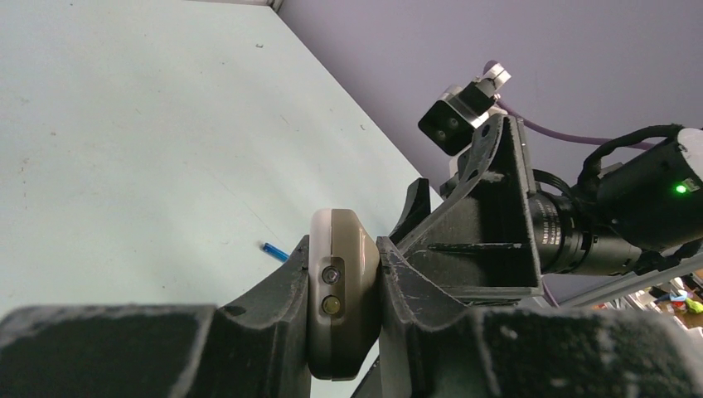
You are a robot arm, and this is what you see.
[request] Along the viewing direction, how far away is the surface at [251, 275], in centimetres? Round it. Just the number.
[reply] 44
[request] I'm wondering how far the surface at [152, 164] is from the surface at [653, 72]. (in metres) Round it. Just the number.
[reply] 0.79
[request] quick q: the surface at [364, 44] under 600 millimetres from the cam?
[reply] no
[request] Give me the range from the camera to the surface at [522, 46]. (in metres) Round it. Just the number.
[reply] 0.68
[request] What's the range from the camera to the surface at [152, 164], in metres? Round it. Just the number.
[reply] 0.45
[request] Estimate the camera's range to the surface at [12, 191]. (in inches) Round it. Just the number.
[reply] 14
